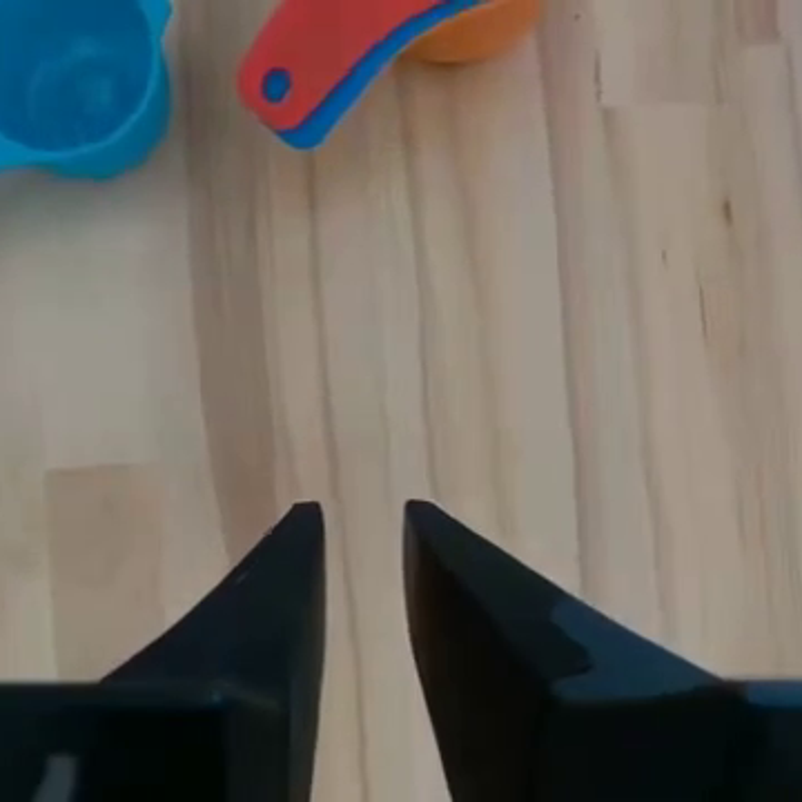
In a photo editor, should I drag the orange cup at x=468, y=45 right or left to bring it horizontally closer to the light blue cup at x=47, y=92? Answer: left
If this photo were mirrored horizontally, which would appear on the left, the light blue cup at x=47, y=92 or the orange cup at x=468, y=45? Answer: the orange cup
